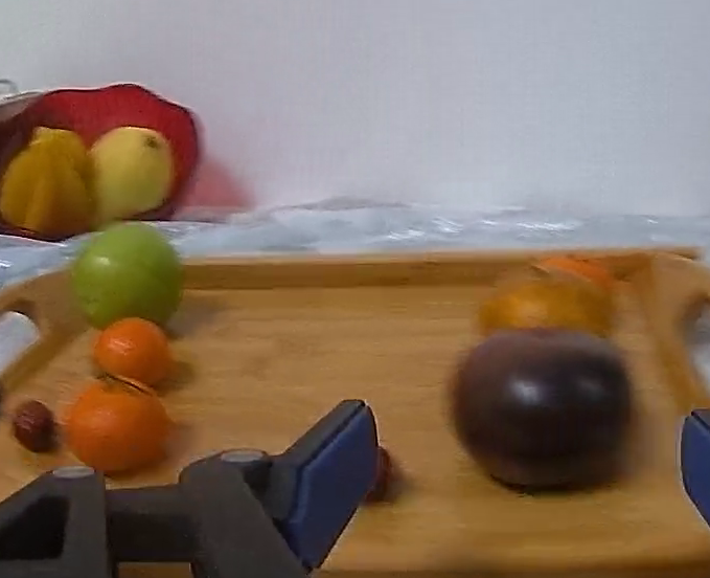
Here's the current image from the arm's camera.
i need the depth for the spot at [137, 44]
The spot at [137, 44] sits about 77.6 cm away.

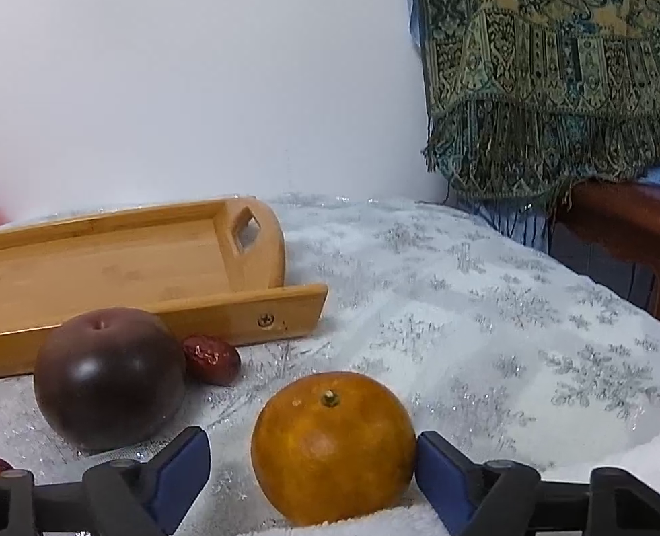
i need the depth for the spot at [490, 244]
The spot at [490, 244] sits about 43.5 cm away.

